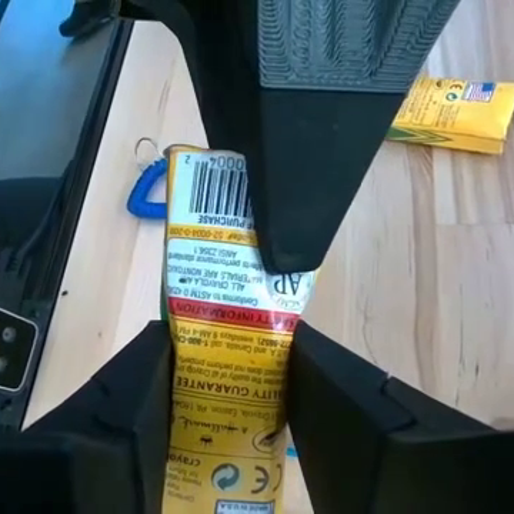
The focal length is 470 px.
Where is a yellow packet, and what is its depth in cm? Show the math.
Position in the image: (456, 113)
Edges: (450, 148), (459, 80)
Span in the image = √((459 − 450)² + (148 − 80)²) = 69 px
Real span ≈ 3.8 cm
Distance from the camera = focal length × real span / span in the image = 470 × 3.8 / 69 = 25.9 cm
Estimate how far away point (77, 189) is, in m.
0.347
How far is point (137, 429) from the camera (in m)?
0.061
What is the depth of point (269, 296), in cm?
9.2
